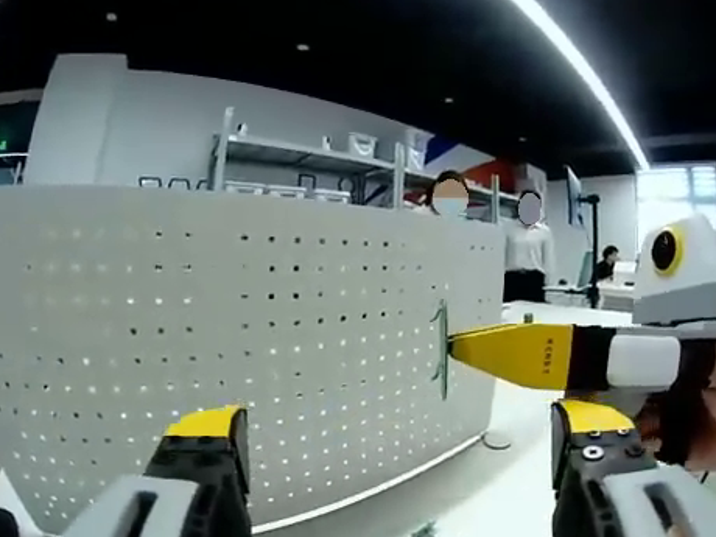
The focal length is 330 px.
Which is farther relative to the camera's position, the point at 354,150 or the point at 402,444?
the point at 354,150

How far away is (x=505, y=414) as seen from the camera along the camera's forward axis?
569 millimetres

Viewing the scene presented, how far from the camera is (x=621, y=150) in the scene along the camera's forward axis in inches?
143.16

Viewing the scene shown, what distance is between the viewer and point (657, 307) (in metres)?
0.128

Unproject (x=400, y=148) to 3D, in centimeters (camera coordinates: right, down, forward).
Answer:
(34.6, -100.7, 262.3)

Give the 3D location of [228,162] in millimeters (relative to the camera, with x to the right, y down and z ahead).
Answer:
(-1102, -860, 2498)

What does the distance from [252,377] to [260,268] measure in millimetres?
102

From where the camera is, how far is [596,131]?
329.5 centimetres

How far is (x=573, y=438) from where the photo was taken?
79 millimetres

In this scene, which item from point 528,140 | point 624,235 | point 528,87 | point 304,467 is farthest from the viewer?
point 624,235

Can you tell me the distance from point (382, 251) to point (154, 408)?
282 mm

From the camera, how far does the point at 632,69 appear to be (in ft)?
6.164

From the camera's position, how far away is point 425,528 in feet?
0.942

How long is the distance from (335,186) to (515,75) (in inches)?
83.01

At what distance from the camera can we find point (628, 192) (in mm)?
4168

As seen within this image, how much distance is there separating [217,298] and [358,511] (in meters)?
0.311

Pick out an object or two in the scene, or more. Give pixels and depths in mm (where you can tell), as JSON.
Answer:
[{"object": "green hook", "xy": [444, 349]}, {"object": "pegboard", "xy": [206, 327], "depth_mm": 261}]

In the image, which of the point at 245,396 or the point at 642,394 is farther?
the point at 245,396
